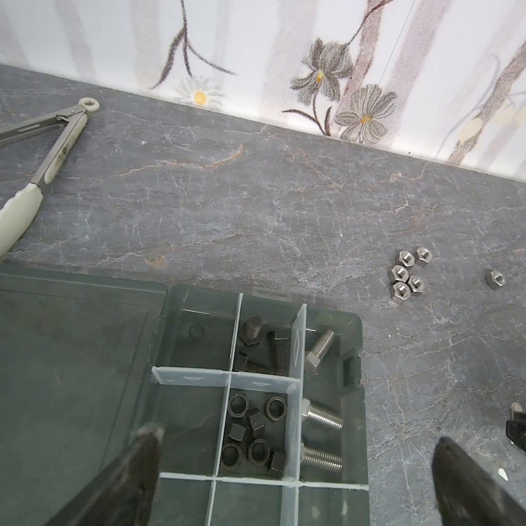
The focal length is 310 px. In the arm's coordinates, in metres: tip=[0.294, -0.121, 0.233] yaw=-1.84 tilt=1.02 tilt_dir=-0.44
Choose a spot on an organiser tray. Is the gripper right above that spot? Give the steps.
Organiser tray: at (358, 422)
Going straight down, the gripper lands at: (228, 463)
Gap right in the image: about 0.116 m
Gap up in the image: about 0.031 m
Image right, in the arm's axes = (cos(yaw), sin(yaw)) = (cos(-1.84), sin(-1.84)) = (-0.266, -0.964)
Image up, in the arm's axes = (-sin(yaw), cos(yaw)) = (0.964, -0.266)
Move = gap right * image right + gap up * image up = 0.116 * (-0.266, -0.964) + 0.031 * (0.964, -0.266) = (-0.001, -0.120) m
Target = tip + move = (0.294, -0.121) + (-0.001, -0.120) = (0.293, -0.241) m
Distance to move = sqrt((-0.001)^2 + (-0.120)^2) = 0.120 m
Lined up (within 0.02 m)? 0.120 >= 0.02, so no
